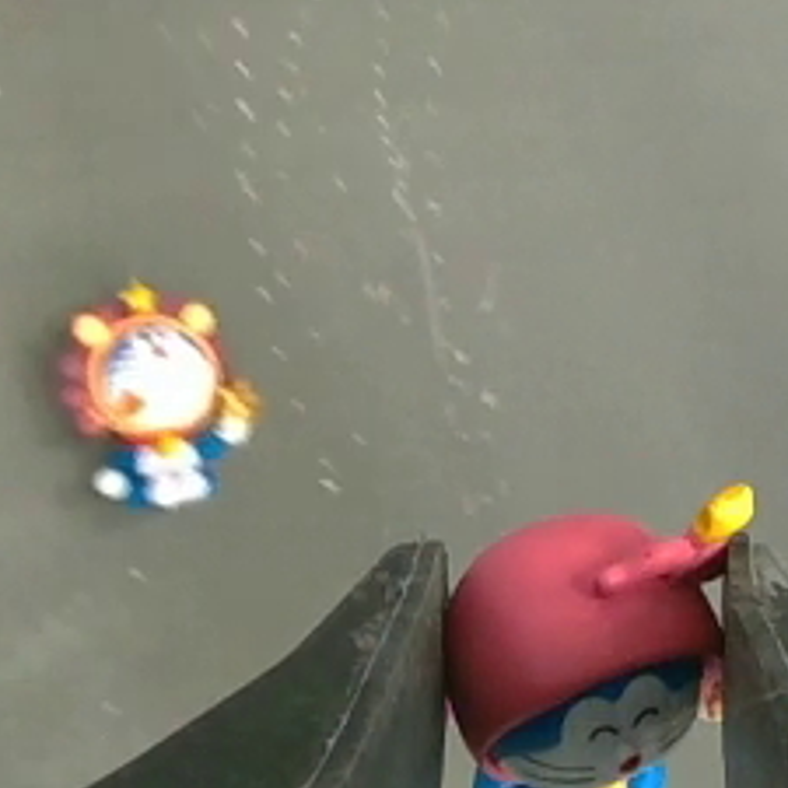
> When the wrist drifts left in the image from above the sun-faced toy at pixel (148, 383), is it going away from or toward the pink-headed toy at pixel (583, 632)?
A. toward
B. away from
B
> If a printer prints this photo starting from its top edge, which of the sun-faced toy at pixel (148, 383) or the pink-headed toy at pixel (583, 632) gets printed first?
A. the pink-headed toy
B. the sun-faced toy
B
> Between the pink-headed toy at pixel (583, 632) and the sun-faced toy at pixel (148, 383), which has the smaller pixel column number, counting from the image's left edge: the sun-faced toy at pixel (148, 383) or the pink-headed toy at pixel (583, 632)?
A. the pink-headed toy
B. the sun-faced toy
B
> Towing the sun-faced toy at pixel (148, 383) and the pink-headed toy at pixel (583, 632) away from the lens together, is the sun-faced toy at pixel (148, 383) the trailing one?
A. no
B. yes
A
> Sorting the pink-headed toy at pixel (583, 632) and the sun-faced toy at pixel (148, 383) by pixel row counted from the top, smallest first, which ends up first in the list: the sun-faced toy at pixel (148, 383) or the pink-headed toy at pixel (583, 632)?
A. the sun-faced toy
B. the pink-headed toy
A
